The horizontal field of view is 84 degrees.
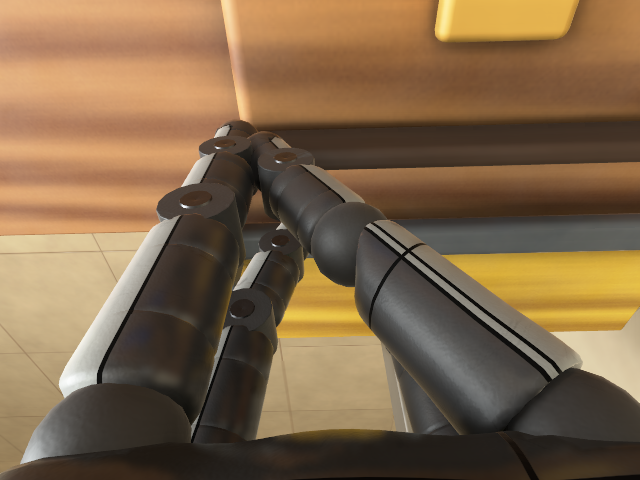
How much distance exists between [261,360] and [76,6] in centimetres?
19.6

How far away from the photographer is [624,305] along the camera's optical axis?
279 millimetres

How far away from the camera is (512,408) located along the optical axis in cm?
4.3

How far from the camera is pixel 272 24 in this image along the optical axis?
141 millimetres

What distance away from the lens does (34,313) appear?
1.494 m

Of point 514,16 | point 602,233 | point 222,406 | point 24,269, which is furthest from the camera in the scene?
point 24,269

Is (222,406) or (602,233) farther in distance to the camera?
(602,233)

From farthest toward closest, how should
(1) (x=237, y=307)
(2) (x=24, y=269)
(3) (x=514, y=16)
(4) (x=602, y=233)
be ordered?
(2) (x=24, y=269), (4) (x=602, y=233), (3) (x=514, y=16), (1) (x=237, y=307)

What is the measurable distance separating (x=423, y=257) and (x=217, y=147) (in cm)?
7.3

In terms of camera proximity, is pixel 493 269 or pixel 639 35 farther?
pixel 493 269

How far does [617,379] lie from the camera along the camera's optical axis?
120.2 centimetres

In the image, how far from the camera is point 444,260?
0.062 meters

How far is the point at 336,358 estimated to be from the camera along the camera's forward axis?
1712mm

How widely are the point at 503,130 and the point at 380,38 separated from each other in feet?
0.222

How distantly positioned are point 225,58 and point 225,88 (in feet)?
0.050

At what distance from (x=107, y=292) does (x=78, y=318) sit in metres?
0.240

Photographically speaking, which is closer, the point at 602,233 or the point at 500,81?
the point at 500,81

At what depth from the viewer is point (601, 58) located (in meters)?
0.150

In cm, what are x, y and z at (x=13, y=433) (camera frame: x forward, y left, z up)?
(215.2, 186.7, -117.8)

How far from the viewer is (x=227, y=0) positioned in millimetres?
137

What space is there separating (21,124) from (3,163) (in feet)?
0.113

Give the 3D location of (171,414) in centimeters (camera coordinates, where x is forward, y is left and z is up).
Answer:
(4.6, 1.9, -2.3)

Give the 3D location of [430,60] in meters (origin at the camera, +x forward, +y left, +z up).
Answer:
(0.150, -0.047, 0.076)
